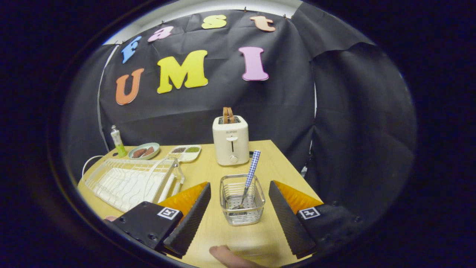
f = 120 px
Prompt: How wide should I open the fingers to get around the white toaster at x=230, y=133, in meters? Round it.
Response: Roughly 0.11 m.

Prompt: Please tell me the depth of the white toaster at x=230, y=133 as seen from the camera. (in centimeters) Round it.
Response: 37 cm from the camera.

